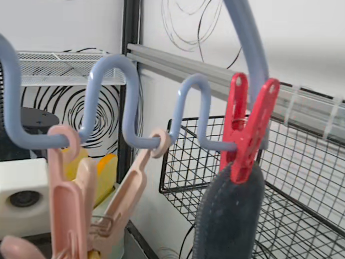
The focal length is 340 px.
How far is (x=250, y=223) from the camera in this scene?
0.365 feet

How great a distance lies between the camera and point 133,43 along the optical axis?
2.695ft

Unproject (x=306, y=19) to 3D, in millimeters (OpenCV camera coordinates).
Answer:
(157, -121, 439)

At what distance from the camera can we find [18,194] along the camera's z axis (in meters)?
0.188

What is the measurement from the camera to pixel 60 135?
12.3 cm

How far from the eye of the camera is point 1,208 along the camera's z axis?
0.186 metres

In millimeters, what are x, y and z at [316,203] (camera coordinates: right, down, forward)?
(174, 88, 434)

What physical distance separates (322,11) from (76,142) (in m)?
0.381

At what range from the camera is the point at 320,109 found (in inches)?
15.37

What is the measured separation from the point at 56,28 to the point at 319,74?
0.554 m

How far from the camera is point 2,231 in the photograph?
0.705 feet

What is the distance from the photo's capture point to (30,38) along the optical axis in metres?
0.718
